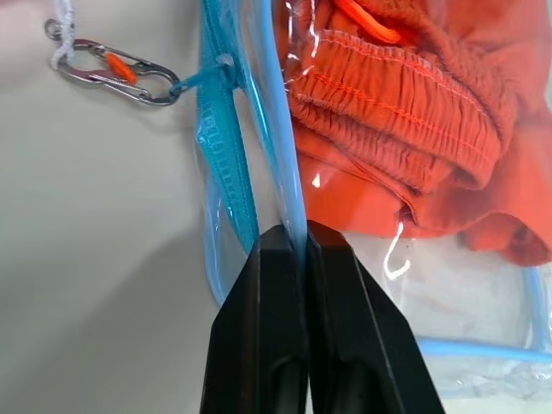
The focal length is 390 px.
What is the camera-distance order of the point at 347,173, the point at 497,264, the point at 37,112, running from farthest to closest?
the point at 497,264 → the point at 347,173 → the point at 37,112

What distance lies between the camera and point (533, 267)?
16.7cm

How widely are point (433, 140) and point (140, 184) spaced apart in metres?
0.089

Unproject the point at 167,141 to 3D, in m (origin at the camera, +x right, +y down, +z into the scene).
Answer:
(-0.031, -0.019, 0.112)

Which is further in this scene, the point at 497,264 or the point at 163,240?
the point at 497,264

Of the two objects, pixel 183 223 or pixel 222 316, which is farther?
pixel 183 223

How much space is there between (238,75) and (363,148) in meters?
0.044

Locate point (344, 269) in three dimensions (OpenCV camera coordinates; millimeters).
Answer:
(12, 11, 71)

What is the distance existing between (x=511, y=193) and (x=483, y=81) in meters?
0.042

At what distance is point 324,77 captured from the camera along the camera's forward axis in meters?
0.112

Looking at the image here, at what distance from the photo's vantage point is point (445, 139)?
0.125m

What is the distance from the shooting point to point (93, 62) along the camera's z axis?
4.08 inches

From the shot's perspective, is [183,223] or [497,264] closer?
[183,223]

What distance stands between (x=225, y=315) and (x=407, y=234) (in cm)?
9.2

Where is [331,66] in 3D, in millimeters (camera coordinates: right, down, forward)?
(16, -41, 113)

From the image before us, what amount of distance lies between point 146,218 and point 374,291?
65mm

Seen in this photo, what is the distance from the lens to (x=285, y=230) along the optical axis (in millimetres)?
83

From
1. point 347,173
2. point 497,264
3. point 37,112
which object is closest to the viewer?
point 37,112

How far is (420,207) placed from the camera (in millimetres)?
132

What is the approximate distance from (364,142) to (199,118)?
0.049 meters

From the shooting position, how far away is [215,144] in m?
0.100

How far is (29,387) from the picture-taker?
0.086 meters

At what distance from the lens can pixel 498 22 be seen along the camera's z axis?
14.3 cm
